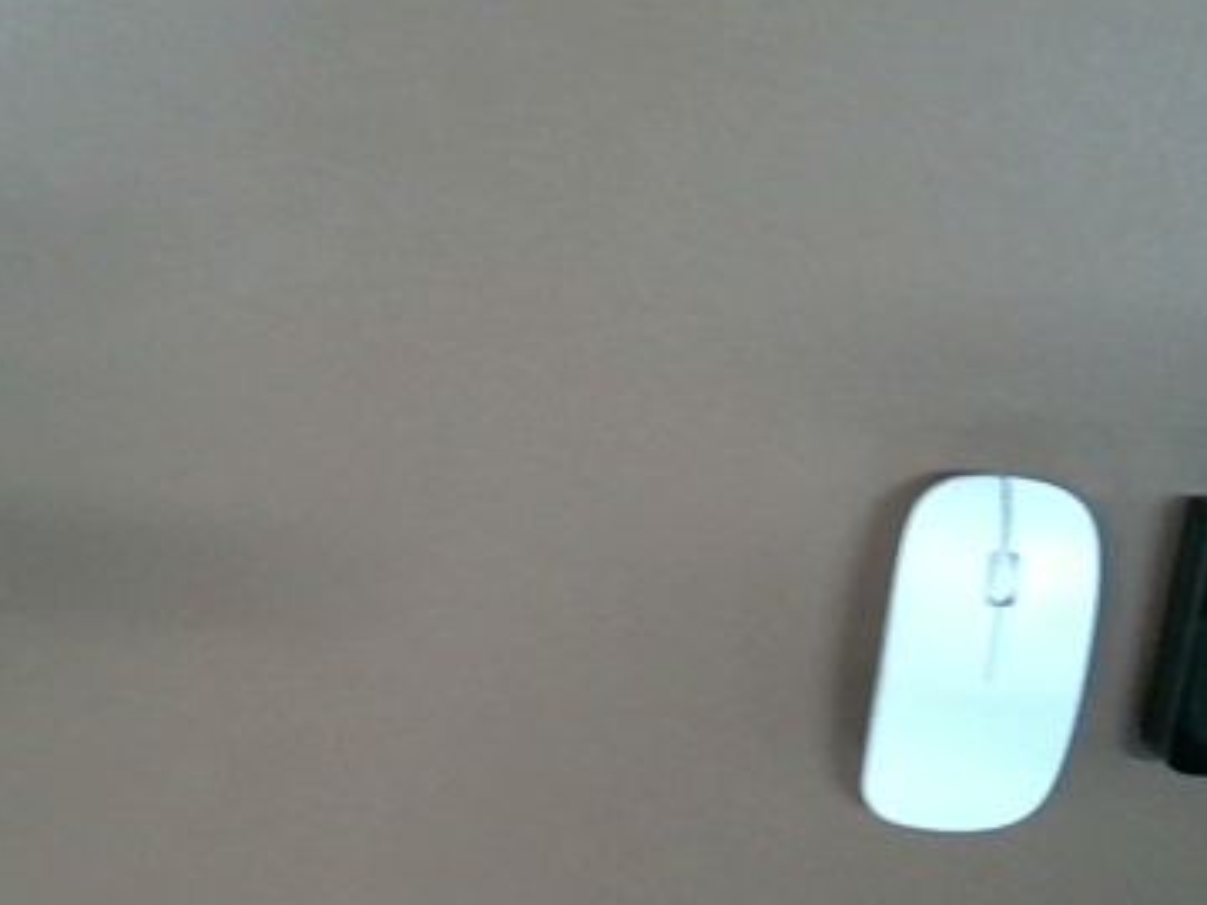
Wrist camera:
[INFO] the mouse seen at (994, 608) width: 5.9 cm
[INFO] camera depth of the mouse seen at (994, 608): 36.6 cm
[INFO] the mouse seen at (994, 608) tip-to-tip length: 10.9 cm
